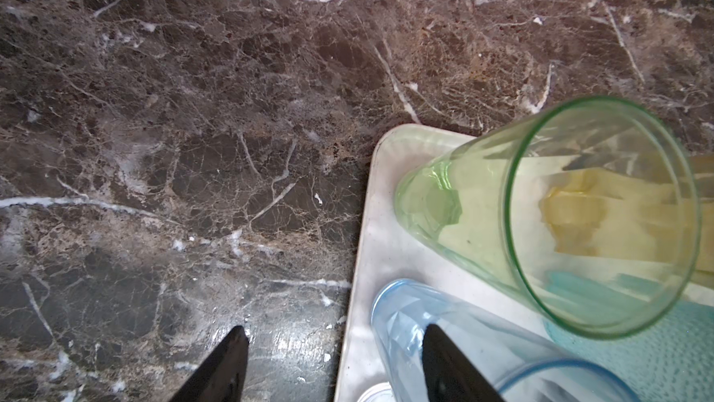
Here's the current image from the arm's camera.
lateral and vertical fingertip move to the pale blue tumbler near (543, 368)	7.4 centimetres to the right, then 0.8 centimetres down
